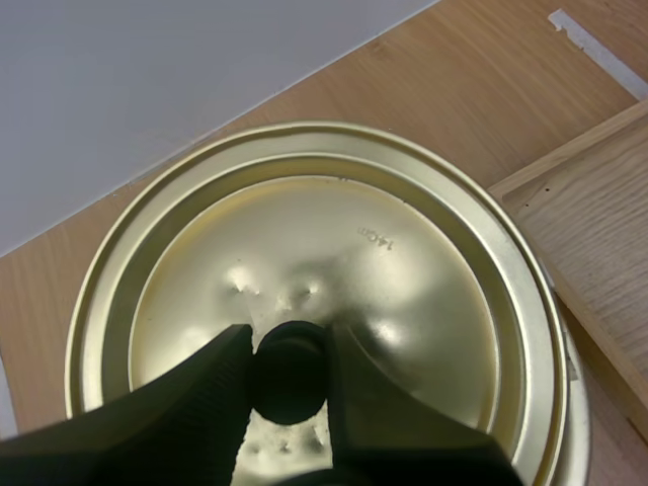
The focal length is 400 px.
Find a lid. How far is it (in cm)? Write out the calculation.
Pixel: (320, 223)
Endpoints: (97, 253), (557, 321)
Size in the image = √((557 − 97)² + (321 − 253)²) = 465 px
True size ≈ 16.1 cm
Depth = focal length × true size / size in the image = 400 × 16.1 / 465 = 13.8 cm
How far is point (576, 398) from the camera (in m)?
0.14
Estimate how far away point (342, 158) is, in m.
0.14
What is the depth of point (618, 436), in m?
0.19
